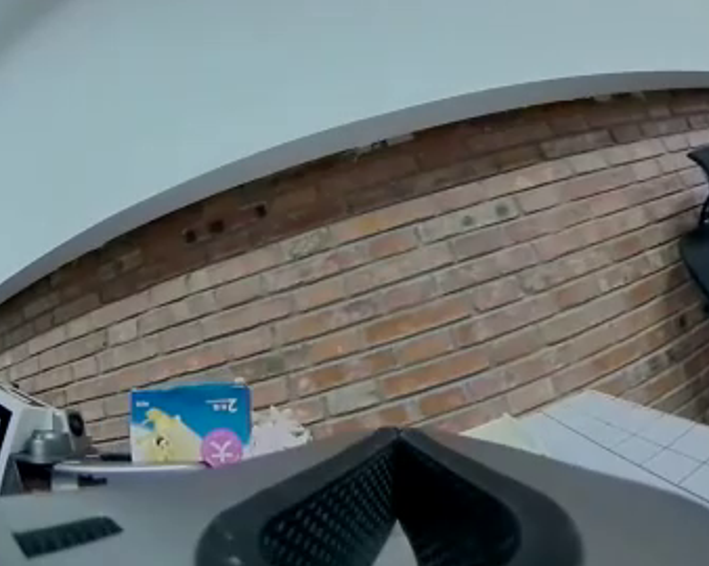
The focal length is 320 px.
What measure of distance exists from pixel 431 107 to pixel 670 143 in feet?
2.522

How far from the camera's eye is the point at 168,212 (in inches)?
28.46

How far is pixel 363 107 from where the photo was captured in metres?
0.592

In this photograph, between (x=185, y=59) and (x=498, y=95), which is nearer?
(x=498, y=95)

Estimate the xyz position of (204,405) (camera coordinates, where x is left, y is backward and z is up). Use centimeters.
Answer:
(10.8, -21.0, -8.7)

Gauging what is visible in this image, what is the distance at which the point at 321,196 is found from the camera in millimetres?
731

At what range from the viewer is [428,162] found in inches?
27.80

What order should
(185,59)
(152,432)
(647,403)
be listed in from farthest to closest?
(185,59)
(647,403)
(152,432)

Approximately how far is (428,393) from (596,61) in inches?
35.24

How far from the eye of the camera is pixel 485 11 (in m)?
0.595

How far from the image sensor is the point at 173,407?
0.682ft

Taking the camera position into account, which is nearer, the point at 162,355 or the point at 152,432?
the point at 152,432

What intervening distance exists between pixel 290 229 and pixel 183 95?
1.353 ft

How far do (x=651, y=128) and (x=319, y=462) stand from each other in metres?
1.147

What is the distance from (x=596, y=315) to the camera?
605 mm

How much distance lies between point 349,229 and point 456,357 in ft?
1.208

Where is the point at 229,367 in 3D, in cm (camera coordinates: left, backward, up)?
(29.0, -70.7, -19.5)

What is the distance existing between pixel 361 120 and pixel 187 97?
418 mm

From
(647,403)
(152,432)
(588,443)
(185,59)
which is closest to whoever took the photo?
(152,432)

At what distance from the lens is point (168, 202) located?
679mm

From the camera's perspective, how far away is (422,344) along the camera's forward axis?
65.4 cm

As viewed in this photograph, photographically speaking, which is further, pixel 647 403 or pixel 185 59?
pixel 185 59

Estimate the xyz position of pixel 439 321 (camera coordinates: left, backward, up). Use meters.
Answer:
(-0.180, -0.656, -0.084)
